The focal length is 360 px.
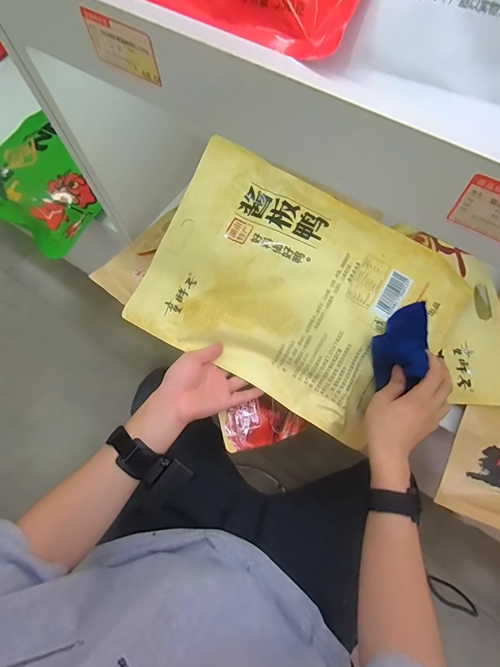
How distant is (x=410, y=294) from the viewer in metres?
0.51

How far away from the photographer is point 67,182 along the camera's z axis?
2.250ft

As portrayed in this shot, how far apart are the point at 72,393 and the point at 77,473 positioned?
0.94 metres

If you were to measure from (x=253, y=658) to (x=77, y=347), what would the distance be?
3.958 feet

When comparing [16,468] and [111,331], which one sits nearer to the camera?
[16,468]

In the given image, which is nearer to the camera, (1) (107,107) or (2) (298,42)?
(2) (298,42)

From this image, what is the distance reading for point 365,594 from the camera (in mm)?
387

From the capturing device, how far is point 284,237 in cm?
52.5

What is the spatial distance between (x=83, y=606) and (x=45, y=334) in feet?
3.94

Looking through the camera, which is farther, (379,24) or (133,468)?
(133,468)

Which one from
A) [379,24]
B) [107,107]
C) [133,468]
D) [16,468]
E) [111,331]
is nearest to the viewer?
[379,24]

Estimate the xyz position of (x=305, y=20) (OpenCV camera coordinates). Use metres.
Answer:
(0.035, -0.200, 0.227)

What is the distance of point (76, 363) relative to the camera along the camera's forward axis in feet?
4.24

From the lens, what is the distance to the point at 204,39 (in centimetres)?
23.0

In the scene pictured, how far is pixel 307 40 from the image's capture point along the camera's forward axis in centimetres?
22.9

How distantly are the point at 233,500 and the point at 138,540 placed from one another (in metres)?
0.15

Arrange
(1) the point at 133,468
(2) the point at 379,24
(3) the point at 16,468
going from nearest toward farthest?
(2) the point at 379,24 < (1) the point at 133,468 < (3) the point at 16,468

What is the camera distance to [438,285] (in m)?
0.52

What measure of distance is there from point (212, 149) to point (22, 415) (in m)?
1.12

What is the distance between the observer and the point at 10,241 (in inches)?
54.99

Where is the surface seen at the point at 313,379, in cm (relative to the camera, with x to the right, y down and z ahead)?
(8.9, 6.4, 50.0)

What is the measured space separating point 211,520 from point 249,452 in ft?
2.29

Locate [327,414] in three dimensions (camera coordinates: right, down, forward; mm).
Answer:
(107, 113, 493)
